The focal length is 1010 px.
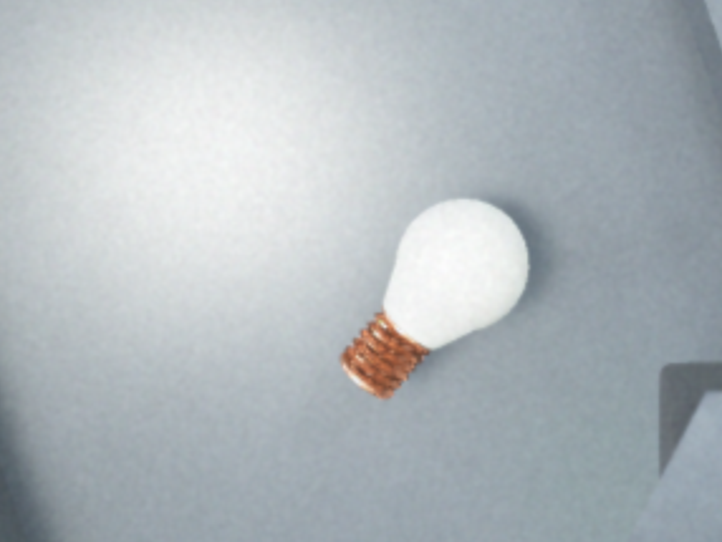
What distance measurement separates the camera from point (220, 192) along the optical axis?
192mm

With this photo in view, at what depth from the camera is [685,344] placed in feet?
0.597

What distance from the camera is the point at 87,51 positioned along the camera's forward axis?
7.58 inches

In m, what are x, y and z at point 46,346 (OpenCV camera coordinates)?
(-0.056, 0.013, 0.201)

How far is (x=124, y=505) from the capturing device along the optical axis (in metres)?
0.202

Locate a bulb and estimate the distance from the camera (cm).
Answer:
(440, 291), 16.6 cm

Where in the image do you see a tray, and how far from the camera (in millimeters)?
(220, 165), 191 millimeters

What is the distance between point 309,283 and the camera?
0.629 ft

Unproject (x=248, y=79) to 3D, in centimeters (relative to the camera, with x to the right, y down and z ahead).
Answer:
(-2.0, -3.5, 18.9)

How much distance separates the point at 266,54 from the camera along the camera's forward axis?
187mm

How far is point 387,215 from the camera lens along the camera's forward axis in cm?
18.8

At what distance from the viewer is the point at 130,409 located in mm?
200
